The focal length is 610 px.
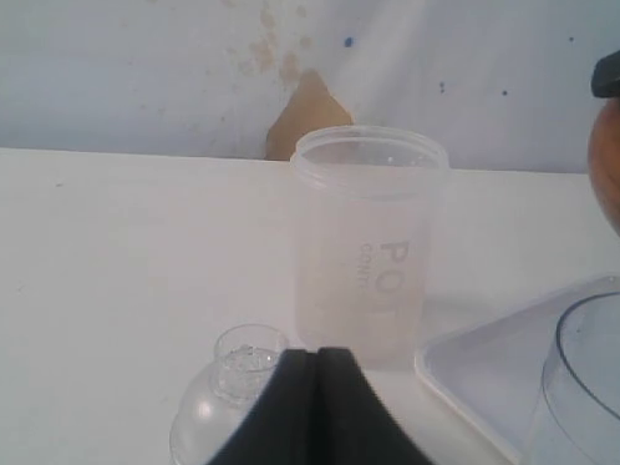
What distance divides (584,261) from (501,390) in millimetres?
199

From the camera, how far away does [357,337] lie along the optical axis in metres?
0.400

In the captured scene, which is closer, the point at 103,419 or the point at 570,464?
the point at 570,464

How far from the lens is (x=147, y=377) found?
39.0 centimetres

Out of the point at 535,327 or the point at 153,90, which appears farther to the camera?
the point at 153,90

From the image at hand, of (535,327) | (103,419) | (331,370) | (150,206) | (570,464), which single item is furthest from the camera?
(150,206)

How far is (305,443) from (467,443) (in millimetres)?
304

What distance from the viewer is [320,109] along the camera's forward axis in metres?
0.688

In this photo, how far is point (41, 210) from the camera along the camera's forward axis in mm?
564

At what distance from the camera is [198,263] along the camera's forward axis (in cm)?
50.1

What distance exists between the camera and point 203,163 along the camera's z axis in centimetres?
67.3

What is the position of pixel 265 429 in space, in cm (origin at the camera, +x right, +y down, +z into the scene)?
(-0.6, 2.7, 8.6)

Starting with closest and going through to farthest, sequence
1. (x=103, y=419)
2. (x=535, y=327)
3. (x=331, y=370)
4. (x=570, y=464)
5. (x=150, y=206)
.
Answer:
(x=331, y=370) → (x=570, y=464) → (x=103, y=419) → (x=535, y=327) → (x=150, y=206)

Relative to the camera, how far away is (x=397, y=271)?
370mm

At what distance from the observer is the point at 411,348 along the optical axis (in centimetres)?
42.5

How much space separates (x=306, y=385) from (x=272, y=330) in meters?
0.333

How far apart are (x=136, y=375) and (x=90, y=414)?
0.123 ft

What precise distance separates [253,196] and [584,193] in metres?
0.350

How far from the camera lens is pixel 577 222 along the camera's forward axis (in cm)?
59.8

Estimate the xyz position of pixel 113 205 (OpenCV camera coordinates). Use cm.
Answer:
(-18.6, -2.6, 58.1)

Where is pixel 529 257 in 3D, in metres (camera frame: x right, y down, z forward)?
(0.192, 0.022, 0.539)

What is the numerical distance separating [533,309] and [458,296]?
0.180ft

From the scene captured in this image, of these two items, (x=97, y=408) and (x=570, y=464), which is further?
(x=97, y=408)
